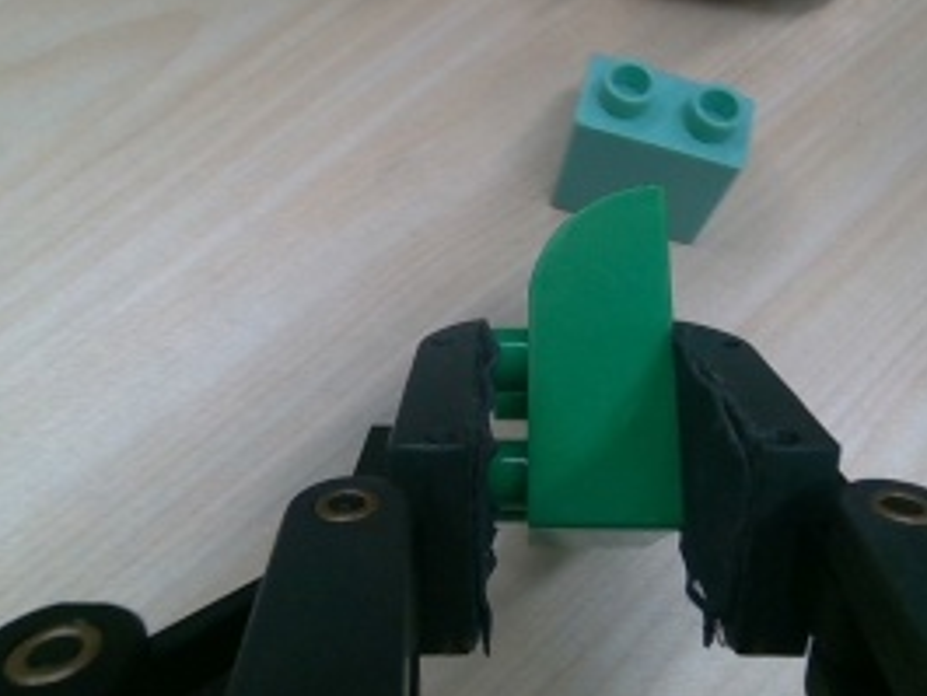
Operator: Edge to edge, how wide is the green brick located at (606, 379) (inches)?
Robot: 0.7 inches
